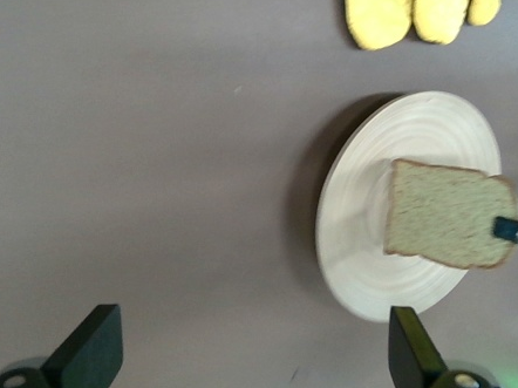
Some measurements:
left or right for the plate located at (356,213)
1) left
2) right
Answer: 2)
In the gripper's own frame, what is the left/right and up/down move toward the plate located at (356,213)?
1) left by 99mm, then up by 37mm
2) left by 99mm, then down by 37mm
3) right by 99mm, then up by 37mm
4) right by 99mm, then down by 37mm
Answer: 4)
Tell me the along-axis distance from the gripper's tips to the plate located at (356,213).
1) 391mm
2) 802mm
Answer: 1)
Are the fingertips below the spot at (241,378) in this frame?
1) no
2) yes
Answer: 1)
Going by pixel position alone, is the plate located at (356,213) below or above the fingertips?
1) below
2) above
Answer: 2)
